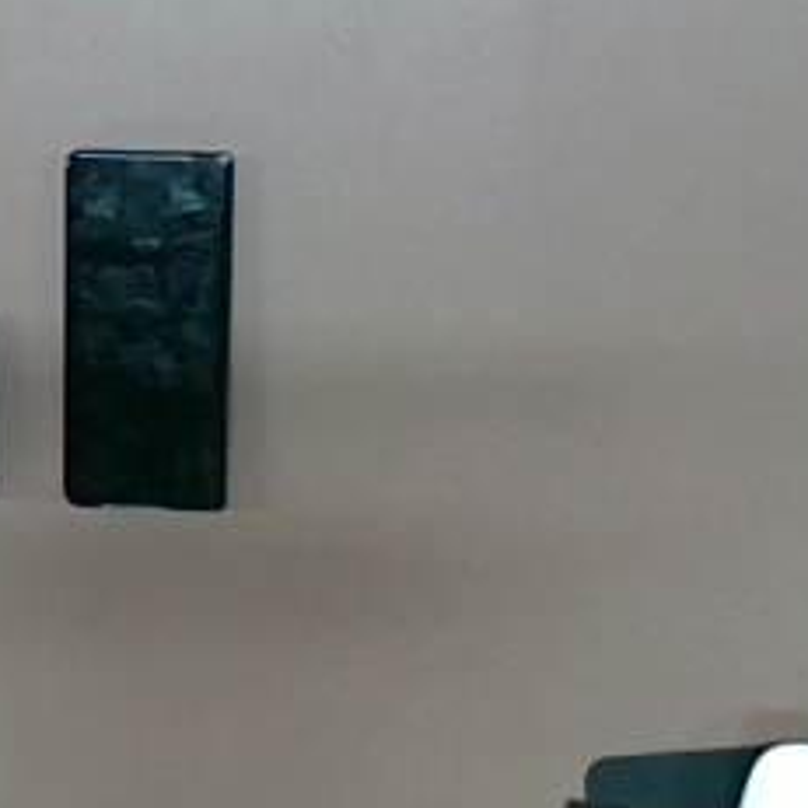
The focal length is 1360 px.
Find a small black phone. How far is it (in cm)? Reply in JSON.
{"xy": [148, 211], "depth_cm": 58.0}
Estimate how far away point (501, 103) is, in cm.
57.9
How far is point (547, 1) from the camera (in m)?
0.570
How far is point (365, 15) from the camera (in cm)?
57.2
